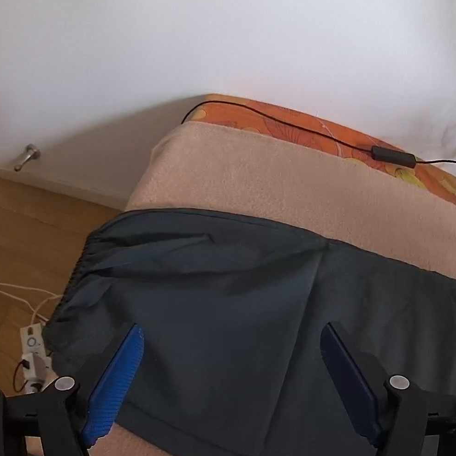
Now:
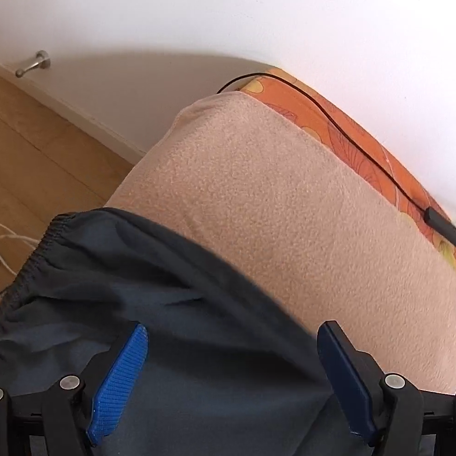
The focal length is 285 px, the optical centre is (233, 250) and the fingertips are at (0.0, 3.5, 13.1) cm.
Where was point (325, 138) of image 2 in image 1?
[262, 129]
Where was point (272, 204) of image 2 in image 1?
[229, 182]
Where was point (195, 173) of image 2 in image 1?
[171, 180]
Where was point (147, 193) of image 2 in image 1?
[144, 201]
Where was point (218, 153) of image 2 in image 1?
[183, 164]
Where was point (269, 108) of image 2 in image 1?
[213, 124]
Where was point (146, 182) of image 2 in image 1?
[141, 194]
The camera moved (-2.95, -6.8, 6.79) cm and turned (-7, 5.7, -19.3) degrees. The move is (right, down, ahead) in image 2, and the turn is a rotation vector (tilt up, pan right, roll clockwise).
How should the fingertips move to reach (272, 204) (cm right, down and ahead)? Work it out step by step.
Match in image 1: (229, 182)
Lens distortion: small
Corrected for the turn = (229, 182) rotated by (7, -5.7, 19.3) degrees = (230, 142)
Shift in y = 142 - 204 = -62 px
Pixels from centre = 142 - 250 = -108 px
Depth = (focal length × move down - pixels from centre × move ahead) / shift = (285 × (-6.8) - (-108) × 6.79) / (-62) = (-1938 - (-733.32)) / (-62) = -1204.68 / (-62) = 19.4 cm
Right of the camera = (x - centre x) × depth / focal length = (272 - 233) × 19.4 / 285 = 2.7 cm
Down from the camera = (y - centre y) × depth / focal length = (204 - 250) × 19.4 / 285 = -3.1 cm
Offset = (right, down, depth) - fingertips = (2.7, -3.1, 19.4) - (0.0, 3.5, 13.1) = (2.7, -6.6, 6.3) cm
Between the fingers? no
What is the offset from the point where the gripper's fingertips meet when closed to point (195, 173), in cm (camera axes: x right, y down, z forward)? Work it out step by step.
Match in image 1: (171, 180)
Lens distortion: small
Corrected for the turn = (171, 180) rotated by (7, -5.7, 19.3) degrees = (173, 117)
Shift in y = 117 - 173 = -56 px
Pixels from centre = 117 - 250 = -133 px
Depth = (focal length × move down - pixels from centre × move ahead) / shift = (285 × (-6.8) - (-133) × 6.79) / (-56) = (-1938 - (-903.07)) / (-56) = -1034.93 / (-56) = 18.5 cm
Right of the camera ≈ -2.5 cm
Down from the camera ≈ -5.2 cm
Offset = (right, down, depth) - fingertips = (-2.5, -5.2, 18.5) - (0.0, 3.5, 13.1) = (-2.5, -8.7, 5.4) cm
Between the fingers? no
